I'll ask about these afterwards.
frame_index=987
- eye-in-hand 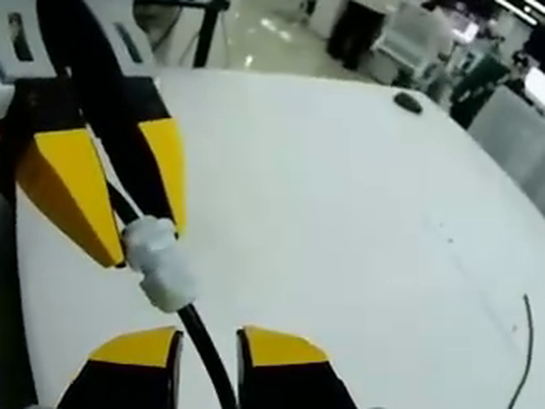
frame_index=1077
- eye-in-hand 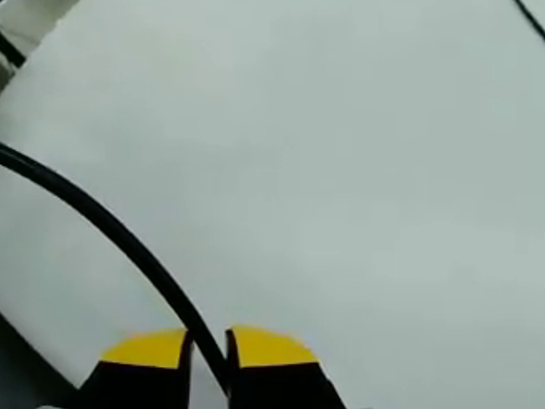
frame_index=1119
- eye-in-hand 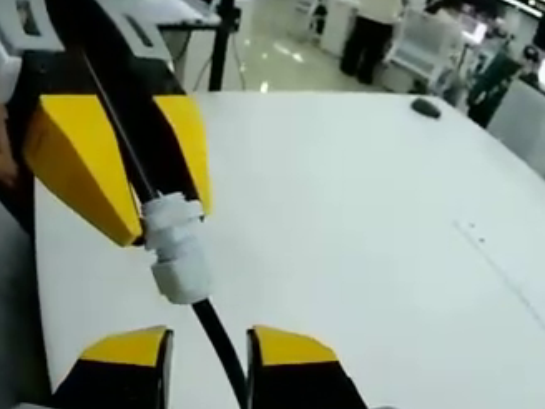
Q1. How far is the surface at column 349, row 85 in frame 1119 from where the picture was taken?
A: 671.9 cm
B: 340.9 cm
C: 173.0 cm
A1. B: 340.9 cm

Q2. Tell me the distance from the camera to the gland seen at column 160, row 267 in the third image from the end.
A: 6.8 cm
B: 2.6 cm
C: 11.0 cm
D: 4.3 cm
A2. C: 11.0 cm

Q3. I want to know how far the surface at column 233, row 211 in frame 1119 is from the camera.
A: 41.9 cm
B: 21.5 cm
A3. A: 41.9 cm

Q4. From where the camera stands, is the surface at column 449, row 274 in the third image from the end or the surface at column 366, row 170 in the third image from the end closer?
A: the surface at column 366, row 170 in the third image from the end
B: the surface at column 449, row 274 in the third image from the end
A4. B: the surface at column 449, row 274 in the third image from the end

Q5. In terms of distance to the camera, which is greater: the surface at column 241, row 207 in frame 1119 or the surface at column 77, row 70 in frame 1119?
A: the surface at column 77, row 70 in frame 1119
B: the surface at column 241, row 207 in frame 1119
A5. B: the surface at column 241, row 207 in frame 1119

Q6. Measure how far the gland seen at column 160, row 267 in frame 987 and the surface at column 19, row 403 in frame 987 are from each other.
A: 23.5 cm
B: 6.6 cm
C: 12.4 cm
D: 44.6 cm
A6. A: 23.5 cm

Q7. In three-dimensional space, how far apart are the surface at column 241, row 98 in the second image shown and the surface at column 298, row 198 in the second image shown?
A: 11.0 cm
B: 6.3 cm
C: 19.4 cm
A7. A: 11.0 cm

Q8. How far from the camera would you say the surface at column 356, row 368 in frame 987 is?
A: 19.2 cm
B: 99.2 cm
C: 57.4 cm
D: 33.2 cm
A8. D: 33.2 cm

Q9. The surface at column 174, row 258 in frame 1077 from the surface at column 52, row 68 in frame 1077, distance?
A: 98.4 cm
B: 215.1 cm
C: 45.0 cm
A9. C: 45.0 cm

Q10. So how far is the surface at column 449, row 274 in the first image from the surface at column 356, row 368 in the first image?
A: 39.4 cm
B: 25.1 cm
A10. B: 25.1 cm

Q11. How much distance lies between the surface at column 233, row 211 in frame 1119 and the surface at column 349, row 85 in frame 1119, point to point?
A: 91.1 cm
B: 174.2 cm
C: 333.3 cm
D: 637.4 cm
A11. C: 333.3 cm

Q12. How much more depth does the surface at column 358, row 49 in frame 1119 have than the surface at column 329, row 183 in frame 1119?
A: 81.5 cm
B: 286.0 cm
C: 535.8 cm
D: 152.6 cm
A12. B: 286.0 cm

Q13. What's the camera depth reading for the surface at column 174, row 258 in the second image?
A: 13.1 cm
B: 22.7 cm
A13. B: 22.7 cm

